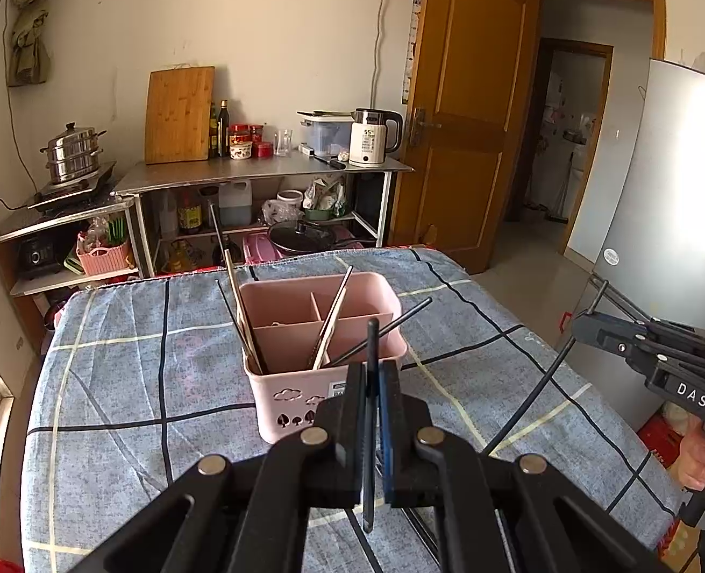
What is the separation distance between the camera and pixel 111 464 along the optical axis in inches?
9.67

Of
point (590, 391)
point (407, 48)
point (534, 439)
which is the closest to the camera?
point (534, 439)

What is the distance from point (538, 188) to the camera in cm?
320.3

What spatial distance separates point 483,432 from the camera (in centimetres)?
33.7

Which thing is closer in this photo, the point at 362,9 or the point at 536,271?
the point at 362,9

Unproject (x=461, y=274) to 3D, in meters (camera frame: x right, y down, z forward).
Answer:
(0.220, -0.024, 0.645)

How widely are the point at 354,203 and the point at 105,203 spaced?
1.224 m

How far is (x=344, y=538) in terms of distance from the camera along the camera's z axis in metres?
0.233

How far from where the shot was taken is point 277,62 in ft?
4.163

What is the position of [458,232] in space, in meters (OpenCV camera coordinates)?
(0.613, -0.311, 1.829)

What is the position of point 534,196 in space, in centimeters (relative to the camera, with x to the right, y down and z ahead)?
(204.3, -102.6, 324.3)

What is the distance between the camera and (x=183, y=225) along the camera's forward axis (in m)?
1.374

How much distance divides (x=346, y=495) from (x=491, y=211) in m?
2.029

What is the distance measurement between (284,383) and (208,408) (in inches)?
5.52

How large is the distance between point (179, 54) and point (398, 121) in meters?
1.049

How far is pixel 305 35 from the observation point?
123.6cm

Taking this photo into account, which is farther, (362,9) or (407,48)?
(407,48)

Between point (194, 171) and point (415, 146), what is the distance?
0.966 m

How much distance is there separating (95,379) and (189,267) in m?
1.180

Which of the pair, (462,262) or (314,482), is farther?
(462,262)

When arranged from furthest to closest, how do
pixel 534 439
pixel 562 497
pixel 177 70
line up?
1. pixel 177 70
2. pixel 534 439
3. pixel 562 497

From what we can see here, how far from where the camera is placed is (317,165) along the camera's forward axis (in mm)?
1272

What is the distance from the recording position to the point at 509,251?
8.163 ft
